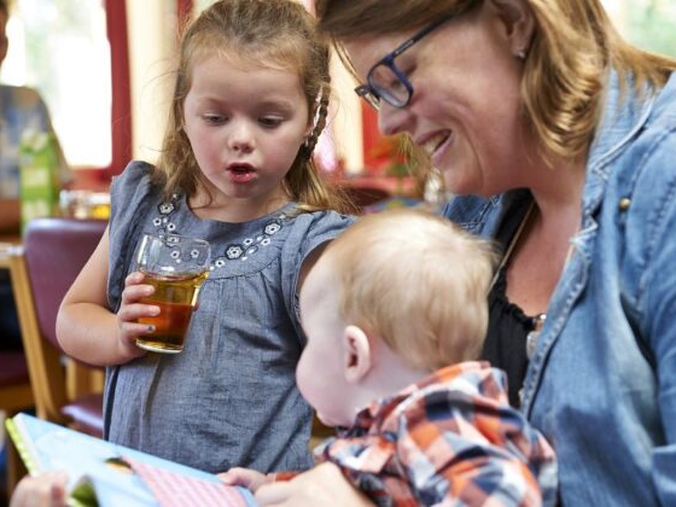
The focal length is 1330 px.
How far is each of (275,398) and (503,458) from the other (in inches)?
25.9

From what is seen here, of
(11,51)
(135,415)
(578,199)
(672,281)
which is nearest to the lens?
(672,281)

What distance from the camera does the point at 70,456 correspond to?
4.35 ft

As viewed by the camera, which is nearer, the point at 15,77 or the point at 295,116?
the point at 295,116

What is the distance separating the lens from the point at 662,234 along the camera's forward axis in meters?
1.30

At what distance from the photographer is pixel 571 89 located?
4.70ft

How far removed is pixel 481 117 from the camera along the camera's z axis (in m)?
1.46

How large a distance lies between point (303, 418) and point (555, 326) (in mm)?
561

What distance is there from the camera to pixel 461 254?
130cm

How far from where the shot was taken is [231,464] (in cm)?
180

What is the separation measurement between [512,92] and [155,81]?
78cm

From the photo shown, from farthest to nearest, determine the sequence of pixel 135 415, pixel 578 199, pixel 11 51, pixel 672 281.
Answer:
pixel 11 51, pixel 135 415, pixel 578 199, pixel 672 281

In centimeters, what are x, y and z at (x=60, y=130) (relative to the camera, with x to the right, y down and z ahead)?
(-204, -90, 978)

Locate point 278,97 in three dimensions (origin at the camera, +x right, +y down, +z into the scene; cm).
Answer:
(-8, -21, 179)

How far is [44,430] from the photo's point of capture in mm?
1390

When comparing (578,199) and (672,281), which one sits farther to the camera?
(578,199)

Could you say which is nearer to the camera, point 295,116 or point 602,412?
point 602,412

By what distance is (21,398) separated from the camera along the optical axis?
3.94m

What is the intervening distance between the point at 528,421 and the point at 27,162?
3004mm

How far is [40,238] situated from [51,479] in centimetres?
206

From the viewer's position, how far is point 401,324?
1264mm

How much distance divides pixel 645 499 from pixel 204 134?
31.1 inches

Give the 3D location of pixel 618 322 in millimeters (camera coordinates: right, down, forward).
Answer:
(276, 68, 1310)
